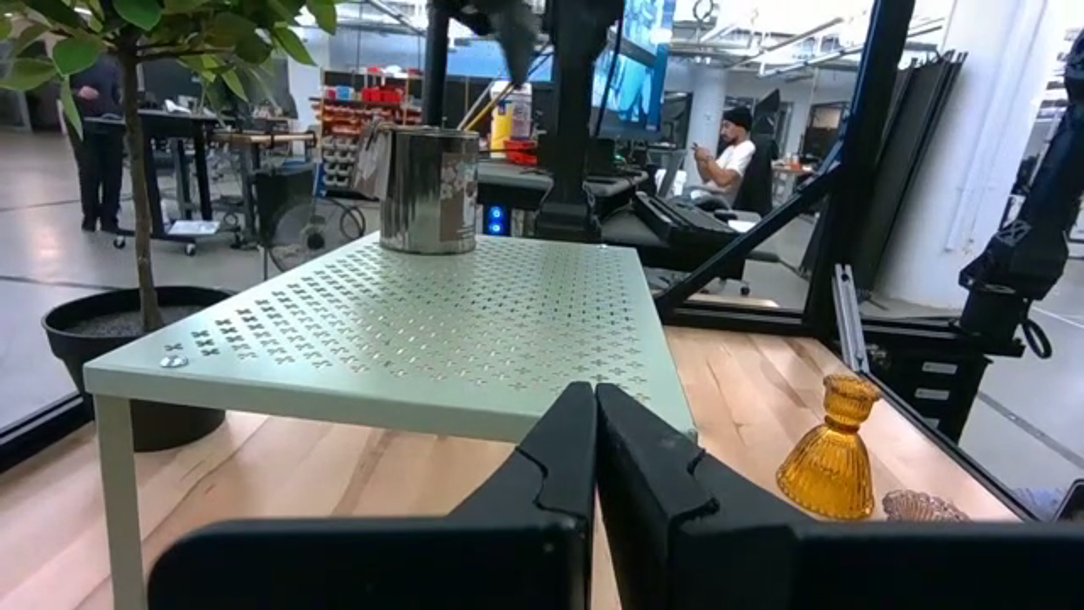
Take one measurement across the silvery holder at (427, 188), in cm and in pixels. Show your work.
Real span ≈ 6.0 cm
Edges: (385, 189), (475, 192)
Span in the image = √((475 − 385)² + (192 − 189)²) = 90 px
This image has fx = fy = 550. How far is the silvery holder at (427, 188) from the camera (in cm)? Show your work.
Distance from the camera = focal length × real span / span in the image = 550 × 6.0 / 90 = 36.7 cm
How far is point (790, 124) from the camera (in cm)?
407.7
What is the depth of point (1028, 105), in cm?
293.7
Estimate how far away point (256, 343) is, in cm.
21.2
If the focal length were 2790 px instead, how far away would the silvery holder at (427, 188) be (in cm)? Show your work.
Distance from the camera = focal length × real span / span in the image = 2790 × 6.0 / 90 = 186.0 cm
